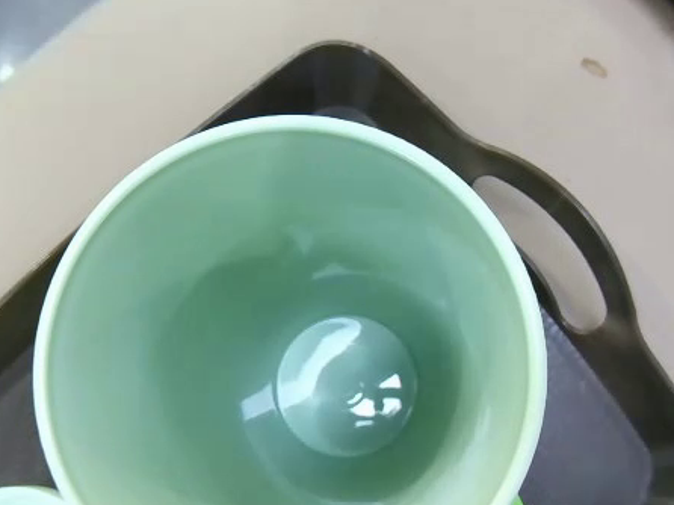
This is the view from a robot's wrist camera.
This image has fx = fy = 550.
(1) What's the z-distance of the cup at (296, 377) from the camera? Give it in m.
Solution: 0.184
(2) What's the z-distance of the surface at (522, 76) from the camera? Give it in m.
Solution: 0.288
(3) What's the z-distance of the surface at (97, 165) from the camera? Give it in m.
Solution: 0.264
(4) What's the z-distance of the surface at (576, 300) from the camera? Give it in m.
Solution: 0.259
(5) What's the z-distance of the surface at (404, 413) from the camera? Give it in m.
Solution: 0.182
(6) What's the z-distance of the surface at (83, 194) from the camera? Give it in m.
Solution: 0.259
